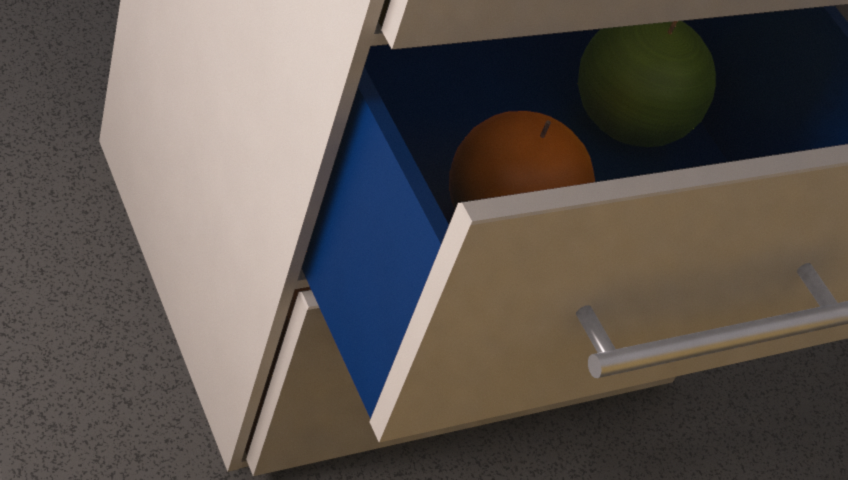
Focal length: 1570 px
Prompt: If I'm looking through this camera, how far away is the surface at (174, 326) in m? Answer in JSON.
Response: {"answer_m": 0.969}

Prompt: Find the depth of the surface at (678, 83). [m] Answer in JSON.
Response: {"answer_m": 0.874}

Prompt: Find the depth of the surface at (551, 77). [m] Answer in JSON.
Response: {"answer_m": 0.947}

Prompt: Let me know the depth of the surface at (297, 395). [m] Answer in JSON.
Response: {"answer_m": 0.858}

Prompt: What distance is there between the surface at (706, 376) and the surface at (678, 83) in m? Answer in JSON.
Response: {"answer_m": 0.266}

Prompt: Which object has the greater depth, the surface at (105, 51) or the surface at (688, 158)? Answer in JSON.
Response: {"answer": "surface at (105, 51)"}

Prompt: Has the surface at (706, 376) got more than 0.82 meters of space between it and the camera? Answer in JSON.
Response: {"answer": true}

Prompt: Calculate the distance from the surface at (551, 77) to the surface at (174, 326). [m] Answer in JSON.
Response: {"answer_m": 0.278}

